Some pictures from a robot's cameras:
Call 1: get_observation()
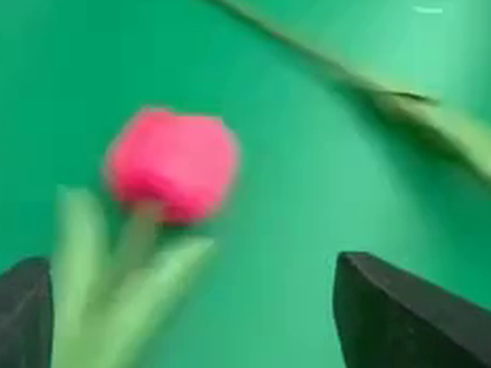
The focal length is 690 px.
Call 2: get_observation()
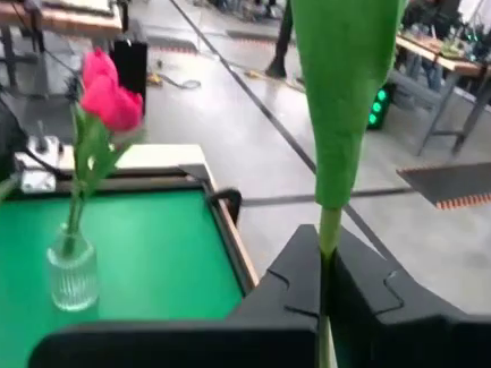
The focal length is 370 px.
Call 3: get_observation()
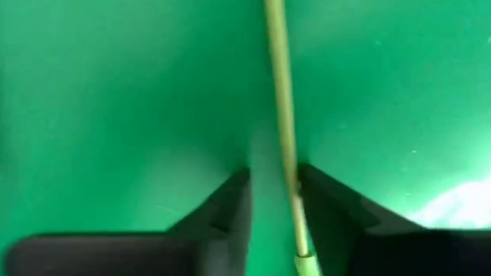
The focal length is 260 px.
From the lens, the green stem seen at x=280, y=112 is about 8 cm away.
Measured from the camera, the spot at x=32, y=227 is 10 cm away.
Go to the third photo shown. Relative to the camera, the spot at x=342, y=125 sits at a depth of 9 cm.
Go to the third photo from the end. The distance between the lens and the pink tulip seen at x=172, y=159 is 23 cm.
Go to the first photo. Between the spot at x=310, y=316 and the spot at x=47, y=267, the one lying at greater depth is the spot at x=310, y=316.
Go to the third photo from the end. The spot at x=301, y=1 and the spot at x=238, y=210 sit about 12 cm from each other.
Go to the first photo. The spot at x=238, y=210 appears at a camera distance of 26 cm.
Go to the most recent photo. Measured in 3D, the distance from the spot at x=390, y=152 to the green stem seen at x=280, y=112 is 5 cm.
